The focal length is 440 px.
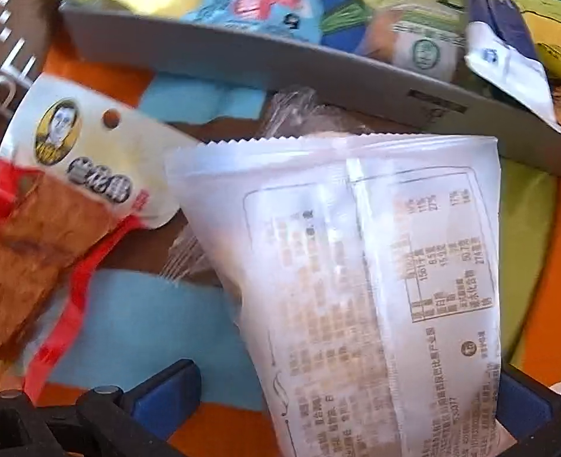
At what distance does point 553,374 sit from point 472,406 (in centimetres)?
7.2

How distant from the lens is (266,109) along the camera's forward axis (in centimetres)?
18.7

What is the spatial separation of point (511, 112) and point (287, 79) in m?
0.088

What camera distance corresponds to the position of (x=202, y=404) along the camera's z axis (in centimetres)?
14.3

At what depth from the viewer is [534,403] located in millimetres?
91

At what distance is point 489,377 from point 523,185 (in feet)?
0.307

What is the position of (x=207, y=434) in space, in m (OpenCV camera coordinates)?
(-0.027, 0.071, 0.140)

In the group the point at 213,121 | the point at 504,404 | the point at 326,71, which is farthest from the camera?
the point at 213,121

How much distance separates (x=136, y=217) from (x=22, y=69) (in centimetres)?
10.4

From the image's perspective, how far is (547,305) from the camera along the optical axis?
0.532 ft

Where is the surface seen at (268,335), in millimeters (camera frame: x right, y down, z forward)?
(-4, 29, 116)

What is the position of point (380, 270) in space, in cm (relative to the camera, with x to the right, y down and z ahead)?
(2.7, 1.1, 11.7)

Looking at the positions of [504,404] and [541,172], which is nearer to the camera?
[504,404]

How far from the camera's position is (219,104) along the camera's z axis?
190 mm

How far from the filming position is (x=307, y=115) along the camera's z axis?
0.588ft

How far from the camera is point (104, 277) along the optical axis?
14.8 cm

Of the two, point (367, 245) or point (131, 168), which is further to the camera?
point (131, 168)

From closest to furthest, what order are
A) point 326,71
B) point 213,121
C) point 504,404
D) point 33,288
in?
point 504,404 → point 33,288 → point 326,71 → point 213,121

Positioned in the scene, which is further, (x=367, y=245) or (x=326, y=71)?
(x=326, y=71)

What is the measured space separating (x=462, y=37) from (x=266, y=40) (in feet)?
0.280

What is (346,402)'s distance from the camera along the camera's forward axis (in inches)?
4.62

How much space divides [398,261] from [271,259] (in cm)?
3.5

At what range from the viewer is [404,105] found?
0.163 metres
